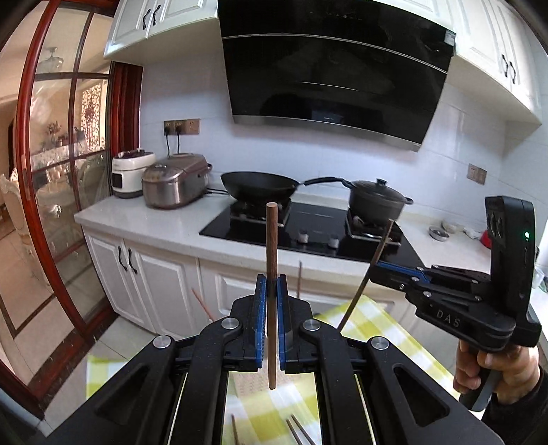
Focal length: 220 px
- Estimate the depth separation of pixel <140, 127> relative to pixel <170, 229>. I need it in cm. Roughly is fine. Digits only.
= 41
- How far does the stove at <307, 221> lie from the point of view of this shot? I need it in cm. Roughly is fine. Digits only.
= 87
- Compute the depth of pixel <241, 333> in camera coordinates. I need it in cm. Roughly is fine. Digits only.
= 8
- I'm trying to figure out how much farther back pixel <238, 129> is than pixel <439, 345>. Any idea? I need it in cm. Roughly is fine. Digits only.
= 42
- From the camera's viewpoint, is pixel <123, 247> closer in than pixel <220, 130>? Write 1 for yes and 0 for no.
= 1
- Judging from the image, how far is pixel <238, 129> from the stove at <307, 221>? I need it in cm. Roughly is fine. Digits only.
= 61
